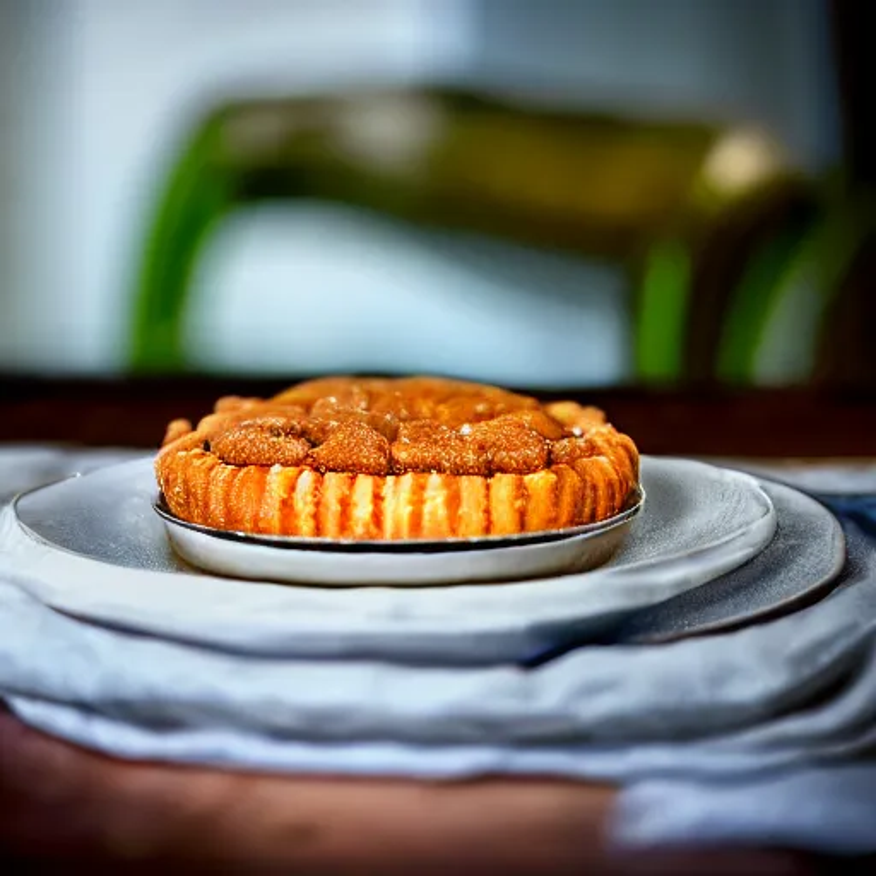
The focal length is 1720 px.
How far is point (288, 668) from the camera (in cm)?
42.6
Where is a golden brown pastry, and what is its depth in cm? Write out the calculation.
Location: (396, 462)
Edges: (156, 462), (635, 462)
Size in the image = 635 − 156 = 479 px
Actual size ≈ 14.0 cm
Distance from the camera = focal length × actual size / size in the image = 1720 × 14.0 / 479 = 50.3 cm
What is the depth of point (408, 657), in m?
0.430
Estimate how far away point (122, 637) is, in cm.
44.0
